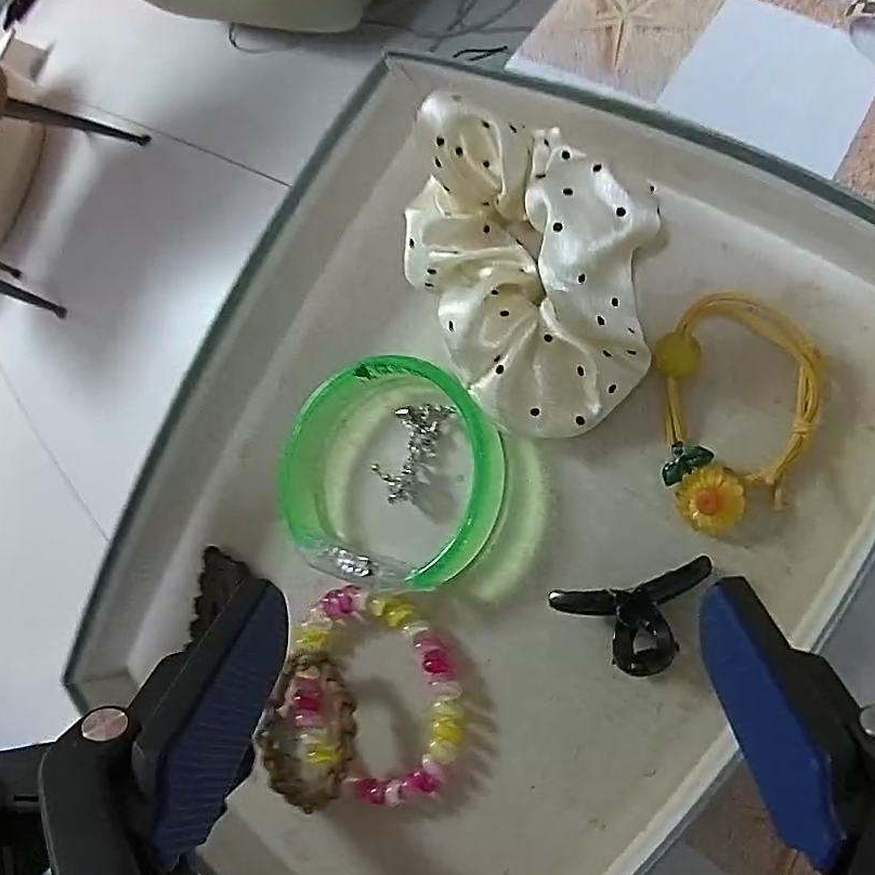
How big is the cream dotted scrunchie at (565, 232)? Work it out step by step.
True span ~ 8.8 cm
Edge pixels: (517, 434), (539, 130)
Span in pixels = sqrt((539 - 517)**2 + (434 - 130)**2) = 305 px
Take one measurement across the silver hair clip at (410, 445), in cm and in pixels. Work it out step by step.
True span ~ 3.3 cm
Edge pixels: (389, 500), (427, 404)
Span in pixels = sqrt((427 - 389)**2 + (500 - 404)**2) = 103 px
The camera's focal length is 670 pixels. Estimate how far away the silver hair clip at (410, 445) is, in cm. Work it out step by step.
Depth = focal length * true span / span in pixels = 670 * 3.3 / 103 = 21.5 cm
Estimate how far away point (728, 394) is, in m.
0.180
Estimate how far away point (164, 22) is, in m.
1.430
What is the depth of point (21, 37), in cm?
210.1
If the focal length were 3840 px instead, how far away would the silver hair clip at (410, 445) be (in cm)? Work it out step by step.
Depth = focal length * true span / span in pixels = 3840 * 3.3 / 103 = 123.0 cm
